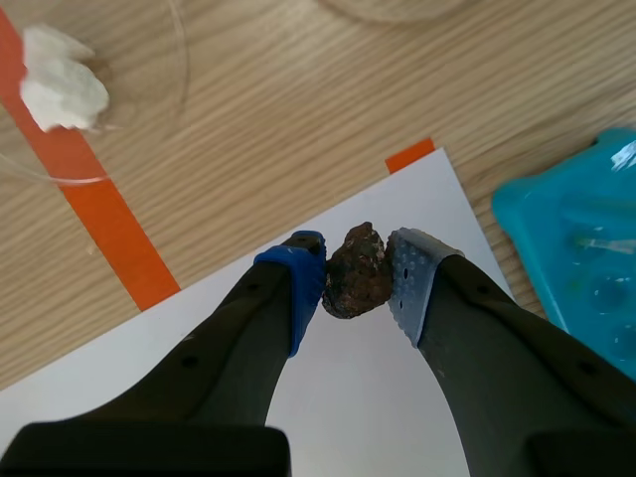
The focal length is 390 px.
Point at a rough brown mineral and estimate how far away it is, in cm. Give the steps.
Position in the image: (359, 267)
Endpoints: (357, 227), (357, 315)
Apparent span = 315 − 227 = 88 px
Physical span ≈ 3.2 cm
Distance = focal length × physical span ÷ apparent span = 390 × 3.2 ÷ 88 = 14.2 cm
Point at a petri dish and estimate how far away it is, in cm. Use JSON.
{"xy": [135, 37], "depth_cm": 14.3}
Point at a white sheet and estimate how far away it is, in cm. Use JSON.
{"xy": [361, 409], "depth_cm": 17.0}
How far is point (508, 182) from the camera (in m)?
0.15
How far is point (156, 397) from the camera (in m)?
0.07
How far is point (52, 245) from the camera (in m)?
0.16
